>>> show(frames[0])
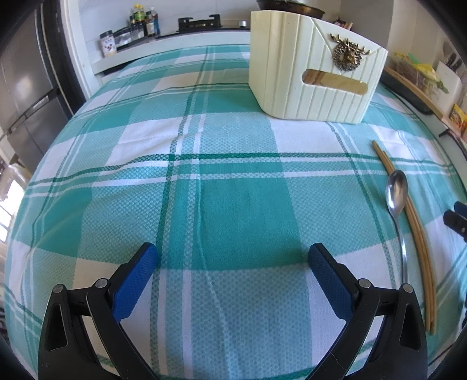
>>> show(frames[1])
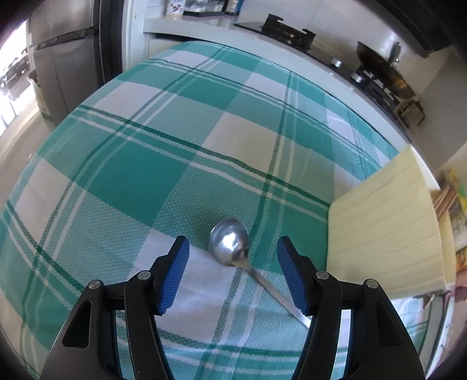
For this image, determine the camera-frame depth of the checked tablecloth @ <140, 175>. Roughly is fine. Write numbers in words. fifteen centimetres
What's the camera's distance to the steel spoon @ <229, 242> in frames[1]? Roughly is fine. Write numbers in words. thirteen centimetres
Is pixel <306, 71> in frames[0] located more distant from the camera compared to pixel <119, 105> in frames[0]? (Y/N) N
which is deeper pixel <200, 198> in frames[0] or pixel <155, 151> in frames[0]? pixel <155, 151> in frames[0]
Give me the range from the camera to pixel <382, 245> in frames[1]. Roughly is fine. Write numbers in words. ten centimetres
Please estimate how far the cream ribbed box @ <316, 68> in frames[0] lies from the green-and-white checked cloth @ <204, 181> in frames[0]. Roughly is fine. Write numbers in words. sixteen centimetres
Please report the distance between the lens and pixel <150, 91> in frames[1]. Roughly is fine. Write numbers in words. twenty-one centimetres
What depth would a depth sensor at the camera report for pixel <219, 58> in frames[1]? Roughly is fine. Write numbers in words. thirty-one centimetres
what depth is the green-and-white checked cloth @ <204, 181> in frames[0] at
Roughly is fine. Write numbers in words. fourteen centimetres
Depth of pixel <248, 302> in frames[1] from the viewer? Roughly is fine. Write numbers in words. thirteen centimetres
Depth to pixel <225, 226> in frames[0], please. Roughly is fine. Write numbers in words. twelve centimetres
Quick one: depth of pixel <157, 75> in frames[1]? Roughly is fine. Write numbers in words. twenty-three centimetres
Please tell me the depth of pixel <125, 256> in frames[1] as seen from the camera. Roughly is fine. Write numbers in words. twelve centimetres
